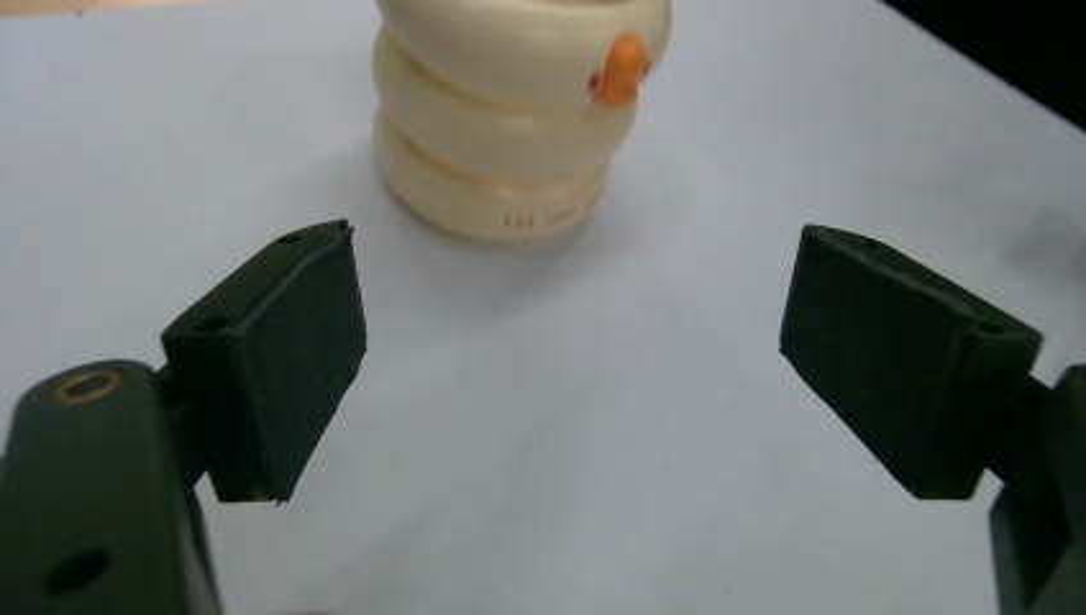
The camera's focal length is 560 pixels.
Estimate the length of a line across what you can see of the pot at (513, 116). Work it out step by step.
Actual span ≈ 9.8 cm
Edge pixels: (375, 121), (633, 121)
Apparent span = 633 - 375 = 258 px
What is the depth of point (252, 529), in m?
0.150
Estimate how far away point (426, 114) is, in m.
0.184
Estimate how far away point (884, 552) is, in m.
0.190
